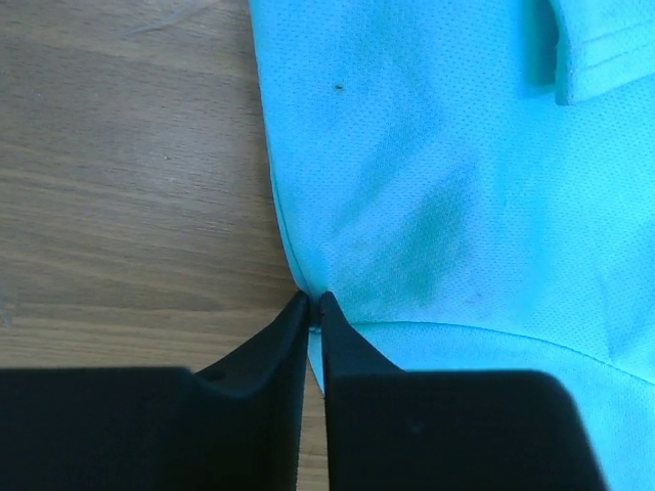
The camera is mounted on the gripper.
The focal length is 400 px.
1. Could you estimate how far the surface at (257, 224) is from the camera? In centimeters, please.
Roughly 13.6 cm.
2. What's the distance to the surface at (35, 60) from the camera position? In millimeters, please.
Roughly 108 mm.
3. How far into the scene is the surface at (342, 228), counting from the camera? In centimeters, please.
Roughly 13.4 cm.
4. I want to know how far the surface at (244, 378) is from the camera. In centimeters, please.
Roughly 7.3 cm.
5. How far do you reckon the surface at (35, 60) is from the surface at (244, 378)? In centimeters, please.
Roughly 10.6 cm.
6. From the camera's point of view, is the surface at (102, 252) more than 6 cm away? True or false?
True.
